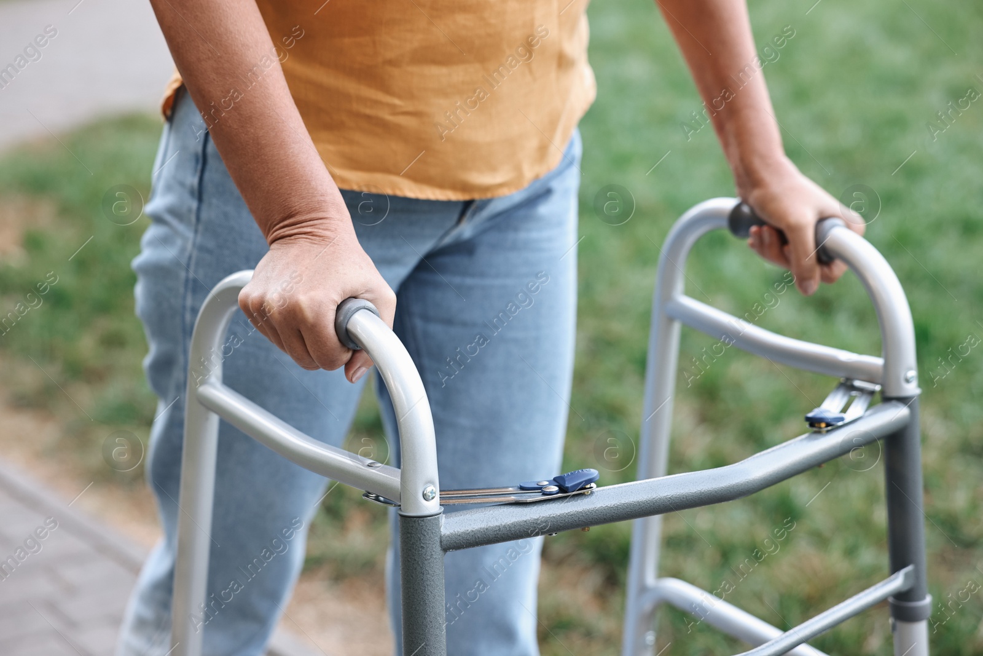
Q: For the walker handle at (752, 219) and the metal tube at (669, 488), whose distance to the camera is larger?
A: walker handle
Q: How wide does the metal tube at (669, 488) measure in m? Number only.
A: 0.03
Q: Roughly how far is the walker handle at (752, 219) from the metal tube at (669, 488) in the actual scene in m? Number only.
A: 0.42
